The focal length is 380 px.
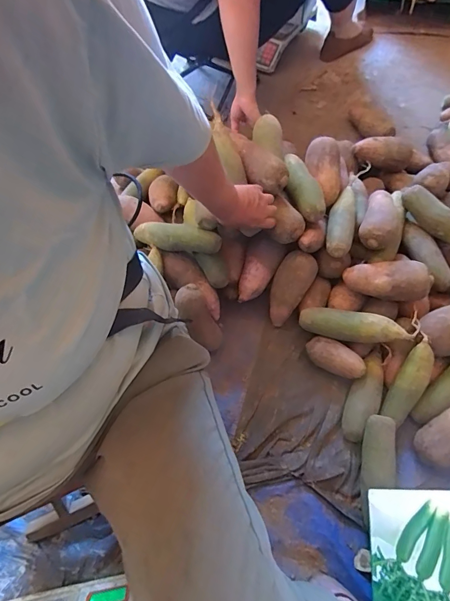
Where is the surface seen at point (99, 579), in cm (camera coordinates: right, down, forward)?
(-20.2, 44.8, 60.6)

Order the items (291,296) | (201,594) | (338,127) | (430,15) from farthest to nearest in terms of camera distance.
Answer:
(430,15)
(338,127)
(291,296)
(201,594)

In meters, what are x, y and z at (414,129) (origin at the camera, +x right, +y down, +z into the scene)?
(0.538, -0.483, 1.069)

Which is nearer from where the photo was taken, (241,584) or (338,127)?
(241,584)

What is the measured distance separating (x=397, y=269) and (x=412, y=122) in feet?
2.06

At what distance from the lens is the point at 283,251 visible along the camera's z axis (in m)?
0.78

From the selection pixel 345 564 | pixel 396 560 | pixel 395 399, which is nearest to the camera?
pixel 396 560

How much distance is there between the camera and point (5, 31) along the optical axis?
0.15 meters

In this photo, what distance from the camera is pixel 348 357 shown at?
27.56 inches

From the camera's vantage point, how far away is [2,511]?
32.8cm

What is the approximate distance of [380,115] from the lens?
1025mm

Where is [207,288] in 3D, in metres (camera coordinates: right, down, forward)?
(-0.036, -0.025, 0.764)

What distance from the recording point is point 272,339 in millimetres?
802

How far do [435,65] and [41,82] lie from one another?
1.45m

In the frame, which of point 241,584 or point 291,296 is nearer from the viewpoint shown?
point 241,584

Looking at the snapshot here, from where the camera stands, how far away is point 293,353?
2.566 ft

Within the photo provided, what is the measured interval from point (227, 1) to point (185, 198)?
0.40 m

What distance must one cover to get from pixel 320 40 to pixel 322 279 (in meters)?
0.94

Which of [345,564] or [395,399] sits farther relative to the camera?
[395,399]

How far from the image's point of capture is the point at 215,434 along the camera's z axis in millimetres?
357

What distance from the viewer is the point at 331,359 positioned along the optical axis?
0.72 metres

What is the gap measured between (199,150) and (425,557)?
55.3 cm

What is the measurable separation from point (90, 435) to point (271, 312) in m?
0.51
